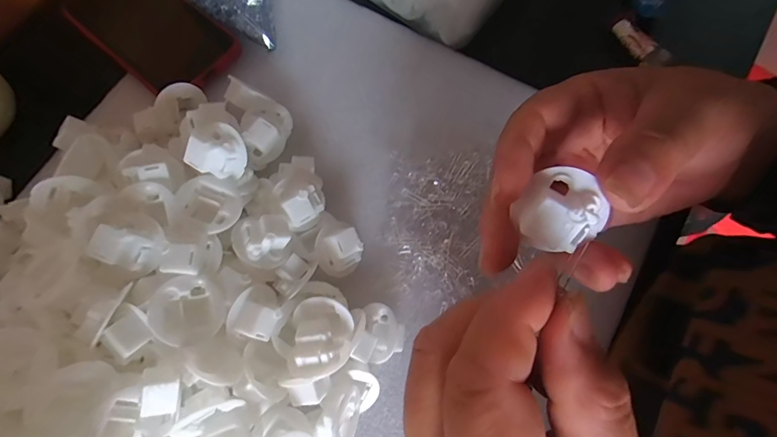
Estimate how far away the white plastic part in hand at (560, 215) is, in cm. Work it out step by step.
Opposite edges: (509, 211), (610, 210)
Actual size ≈ 3.6 cm
Apparent size = √((610 − 509)² + (211 − 210)²) = 101 px
Focal length ≈ 400 px
Depth = focal length × actual size ÷ apparent size = 400 × 3.6 ÷ 101 = 14.3 cm
